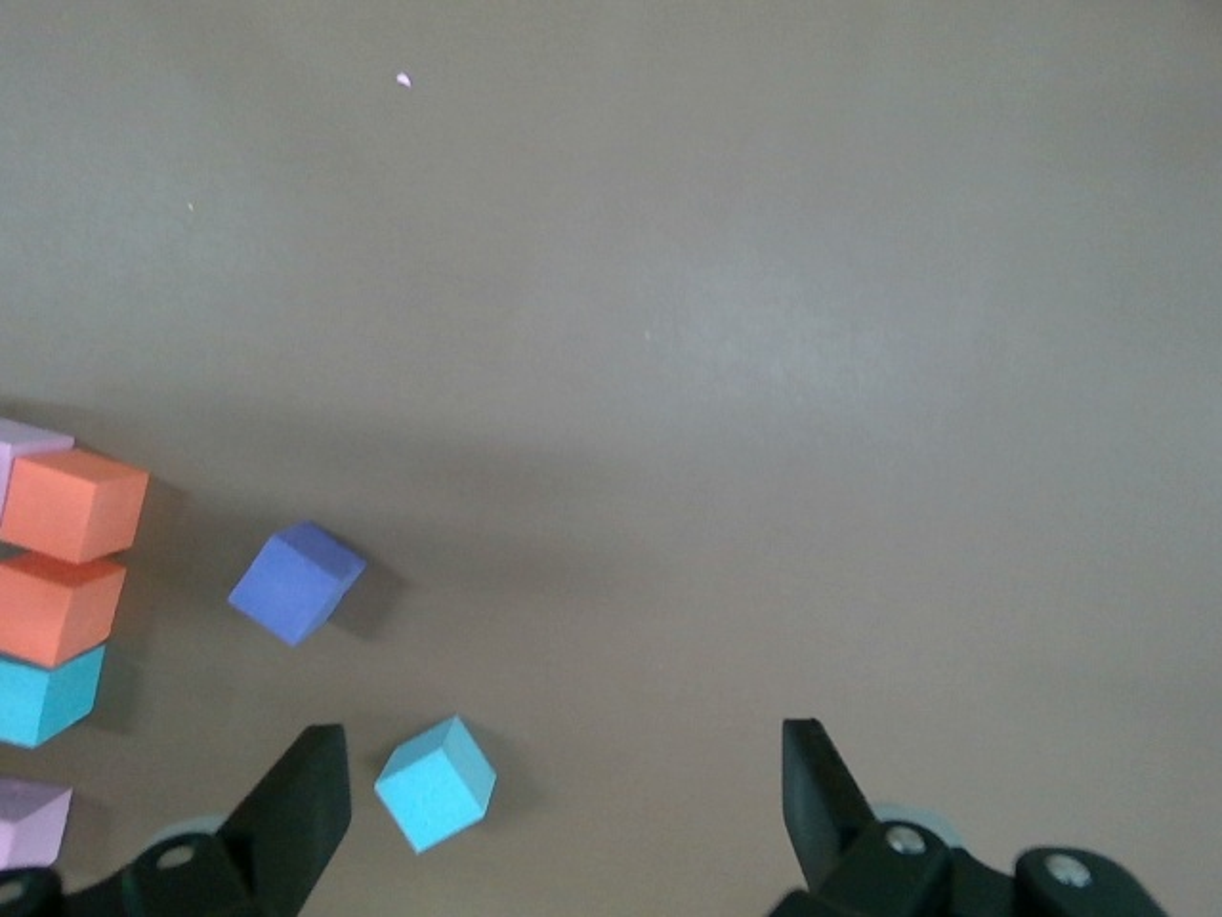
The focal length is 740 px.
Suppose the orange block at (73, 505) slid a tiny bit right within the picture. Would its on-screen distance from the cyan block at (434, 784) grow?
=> no
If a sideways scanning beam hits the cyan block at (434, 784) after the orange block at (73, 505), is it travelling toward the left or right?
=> right
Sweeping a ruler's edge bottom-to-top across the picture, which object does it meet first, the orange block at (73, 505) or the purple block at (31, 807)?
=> the purple block
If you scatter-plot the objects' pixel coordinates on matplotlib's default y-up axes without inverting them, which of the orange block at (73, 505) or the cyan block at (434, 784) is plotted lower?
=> the orange block
